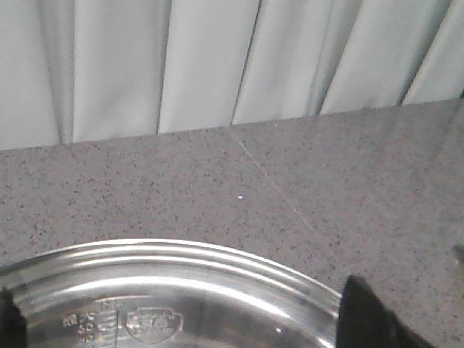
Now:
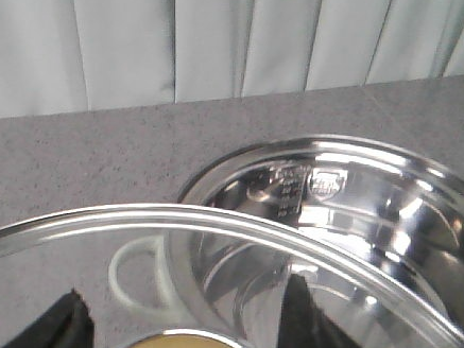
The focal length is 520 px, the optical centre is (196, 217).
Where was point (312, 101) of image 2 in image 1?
[167, 148]
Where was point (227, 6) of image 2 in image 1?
[33, 24]
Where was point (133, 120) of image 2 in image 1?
out of view
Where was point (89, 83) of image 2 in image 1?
out of view
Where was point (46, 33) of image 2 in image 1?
out of view
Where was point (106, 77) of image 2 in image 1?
out of view
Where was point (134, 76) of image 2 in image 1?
out of view
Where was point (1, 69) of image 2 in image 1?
out of view
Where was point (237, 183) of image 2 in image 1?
out of view
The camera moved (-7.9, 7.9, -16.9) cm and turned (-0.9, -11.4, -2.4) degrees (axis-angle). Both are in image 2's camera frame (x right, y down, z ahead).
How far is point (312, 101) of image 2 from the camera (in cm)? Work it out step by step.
Match in image 1: (167, 148)
Lens distortion: small
Corrected for the turn = (167, 148) rotated by (0.9, 11.4, 2.4) degrees = (274, 140)
Parallax in y = 140 - 101 = 39 px
Pixels from centre = 140 - 217 = -77 px
Depth = (focal length · move down - pixels from centre · move ahead) / parallax = (520 · 7.9 - (-77) · (-16.9)) / 39 = (4108 - 1301.3) / 39 = 2806.7 / 39 = 72.0 cm
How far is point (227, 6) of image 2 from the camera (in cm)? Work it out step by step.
Match in image 1: (33, 24)
Lens distortion: small
Corrected for the turn = (33, 24) rotated by (0.9, 11.4, 2.4) degrees = (149, 18)
Parallax in x = 149 - 227 = -78 px
Pixels from centre = 149 - 196 = -47 px
Depth = (focal length · move right - pixels from centre · move ahead) / parallax = (520 · (-7.9) - (-47) · (-16.9)) / (-78) = (-4108 - 794.3) / (-78) = -4902.3 / (-78) = 62.9 cm
